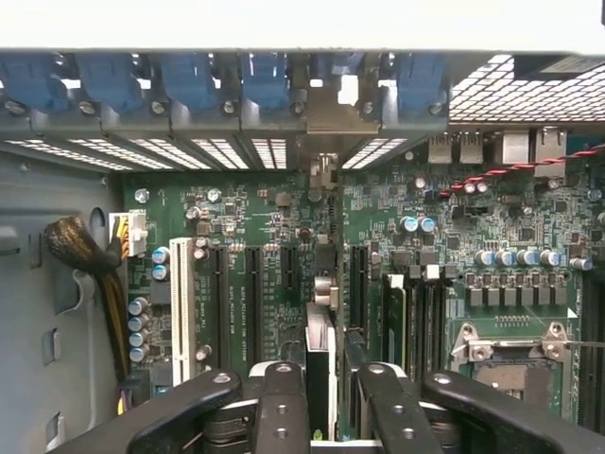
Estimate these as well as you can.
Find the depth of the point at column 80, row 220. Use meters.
around 0.153 m

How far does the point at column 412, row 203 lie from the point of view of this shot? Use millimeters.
around 221 mm

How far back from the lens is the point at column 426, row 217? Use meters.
around 0.222 m

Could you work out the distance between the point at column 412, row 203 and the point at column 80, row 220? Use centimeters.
around 17.2 cm

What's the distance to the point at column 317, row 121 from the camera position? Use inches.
around 4.3 in

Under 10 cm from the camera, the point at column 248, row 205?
no

